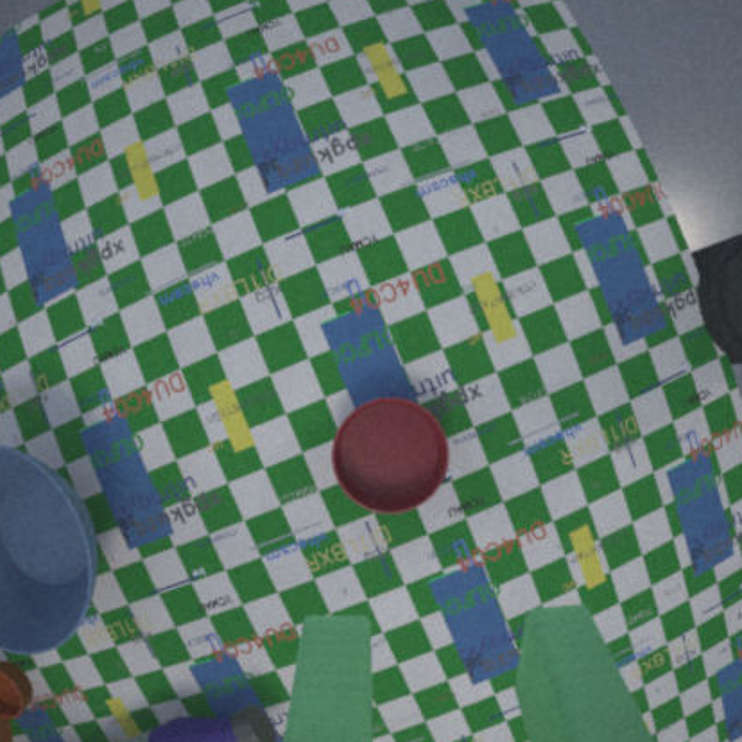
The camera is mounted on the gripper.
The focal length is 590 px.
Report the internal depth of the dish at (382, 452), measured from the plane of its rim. 2.2cm.
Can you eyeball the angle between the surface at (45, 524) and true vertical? 90°.
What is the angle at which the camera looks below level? 89°.
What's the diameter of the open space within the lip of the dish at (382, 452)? 6.2cm.
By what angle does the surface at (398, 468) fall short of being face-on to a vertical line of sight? 0°.
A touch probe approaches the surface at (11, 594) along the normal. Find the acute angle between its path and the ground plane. 28°.
